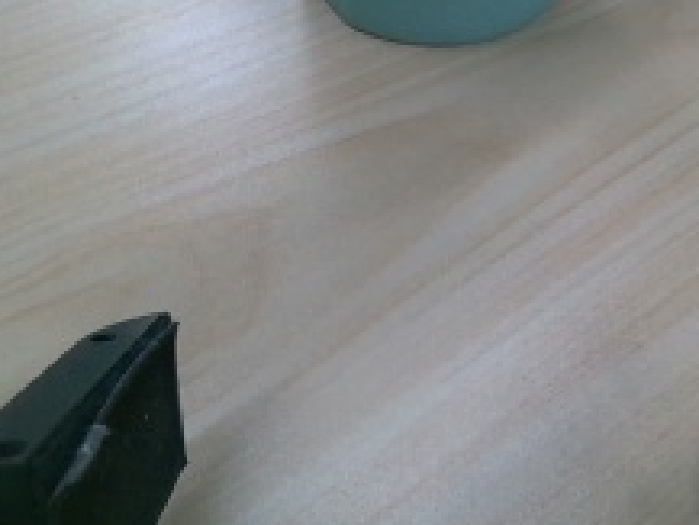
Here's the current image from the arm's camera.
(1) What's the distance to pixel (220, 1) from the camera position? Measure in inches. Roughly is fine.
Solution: 7 in.
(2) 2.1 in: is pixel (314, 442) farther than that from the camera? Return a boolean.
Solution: True
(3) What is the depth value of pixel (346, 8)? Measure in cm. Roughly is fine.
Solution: 17 cm.
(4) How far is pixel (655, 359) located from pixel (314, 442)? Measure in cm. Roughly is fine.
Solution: 6 cm.
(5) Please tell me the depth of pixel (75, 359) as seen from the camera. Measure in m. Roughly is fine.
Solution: 0.08 m.
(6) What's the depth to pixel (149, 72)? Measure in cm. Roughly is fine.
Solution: 17 cm.
